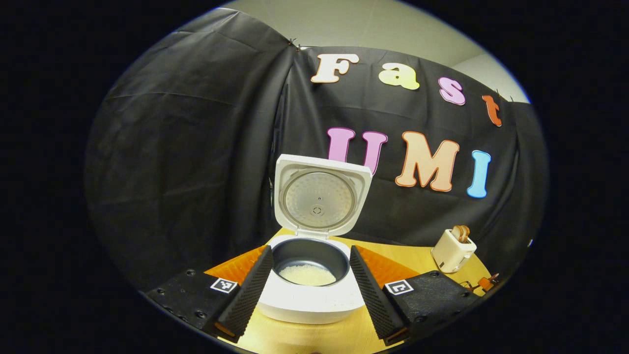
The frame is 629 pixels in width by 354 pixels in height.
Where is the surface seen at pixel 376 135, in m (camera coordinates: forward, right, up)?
(0.693, 0.300, 0.244)

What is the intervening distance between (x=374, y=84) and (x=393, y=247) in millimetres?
953

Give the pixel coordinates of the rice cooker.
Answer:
[311,300]

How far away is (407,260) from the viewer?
0.513 meters

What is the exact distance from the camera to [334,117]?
76.7 centimetres

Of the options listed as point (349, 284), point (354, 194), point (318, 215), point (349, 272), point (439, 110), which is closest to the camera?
point (349, 284)

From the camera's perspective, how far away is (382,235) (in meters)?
0.752

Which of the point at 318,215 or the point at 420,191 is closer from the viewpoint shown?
the point at 318,215

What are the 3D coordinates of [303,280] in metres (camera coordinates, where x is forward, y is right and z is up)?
(0.364, -0.033, -0.328)

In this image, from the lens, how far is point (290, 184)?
0.377 m

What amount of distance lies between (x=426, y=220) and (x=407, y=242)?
0.590 feet

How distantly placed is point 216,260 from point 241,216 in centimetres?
31.2

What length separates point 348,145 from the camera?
2.503ft

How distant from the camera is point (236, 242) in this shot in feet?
2.396

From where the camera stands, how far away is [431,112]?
0.561 m

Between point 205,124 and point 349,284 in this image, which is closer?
point 349,284

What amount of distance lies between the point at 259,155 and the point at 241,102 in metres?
0.313

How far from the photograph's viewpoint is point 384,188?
0.721 metres
